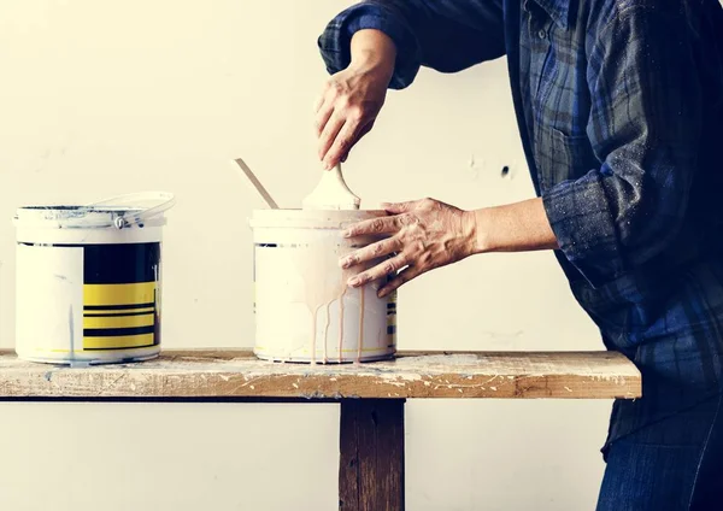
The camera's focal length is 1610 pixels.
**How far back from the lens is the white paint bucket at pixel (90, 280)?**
It's roughly 209.9cm from the lens.

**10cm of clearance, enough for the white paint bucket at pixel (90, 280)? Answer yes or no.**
no

